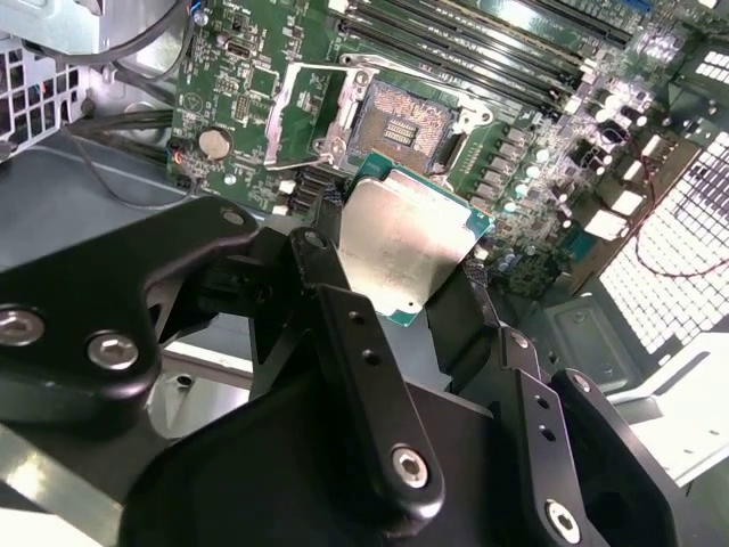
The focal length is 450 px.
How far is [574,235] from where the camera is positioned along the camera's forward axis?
0.334 metres

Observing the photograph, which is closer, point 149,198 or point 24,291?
point 24,291

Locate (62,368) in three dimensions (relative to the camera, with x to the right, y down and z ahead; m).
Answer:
(-0.039, 0.012, 0.057)

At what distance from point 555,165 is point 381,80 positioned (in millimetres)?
132

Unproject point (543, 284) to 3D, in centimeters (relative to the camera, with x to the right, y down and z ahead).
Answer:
(14.5, 1.1, 36.1)

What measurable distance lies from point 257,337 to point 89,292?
0.045m

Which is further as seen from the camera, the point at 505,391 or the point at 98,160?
the point at 98,160

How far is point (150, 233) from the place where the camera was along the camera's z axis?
0.285 feet

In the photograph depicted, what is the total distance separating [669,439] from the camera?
247mm

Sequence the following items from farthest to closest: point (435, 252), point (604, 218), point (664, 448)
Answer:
point (604, 218) → point (664, 448) → point (435, 252)

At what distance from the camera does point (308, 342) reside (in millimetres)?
90

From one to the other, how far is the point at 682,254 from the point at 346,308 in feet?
0.818

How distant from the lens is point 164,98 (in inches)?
11.83

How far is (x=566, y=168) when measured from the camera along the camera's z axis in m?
0.307

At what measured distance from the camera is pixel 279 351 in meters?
0.098

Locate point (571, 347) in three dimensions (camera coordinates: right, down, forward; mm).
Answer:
(133, 48, 286)

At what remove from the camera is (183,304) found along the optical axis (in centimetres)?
9.9

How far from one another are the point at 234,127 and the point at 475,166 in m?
0.164

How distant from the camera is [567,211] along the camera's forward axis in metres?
0.324

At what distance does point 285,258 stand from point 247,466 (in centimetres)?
5.6

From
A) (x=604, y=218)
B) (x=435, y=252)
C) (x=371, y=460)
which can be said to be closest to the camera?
(x=371, y=460)

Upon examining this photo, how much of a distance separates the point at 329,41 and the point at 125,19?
0.128m
